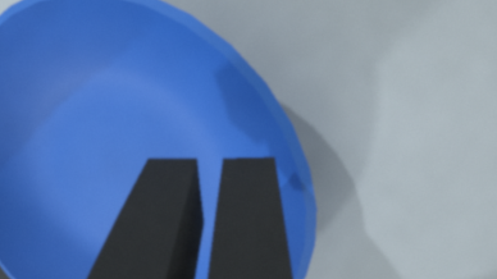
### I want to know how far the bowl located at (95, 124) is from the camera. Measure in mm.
That's 117 millimeters.

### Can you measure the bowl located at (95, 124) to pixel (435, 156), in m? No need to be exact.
The distance is about 0.13 meters.

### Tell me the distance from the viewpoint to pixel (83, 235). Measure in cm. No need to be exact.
14 centimeters, roughly.

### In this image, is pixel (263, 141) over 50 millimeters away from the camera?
yes

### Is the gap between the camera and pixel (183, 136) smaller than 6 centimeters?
no

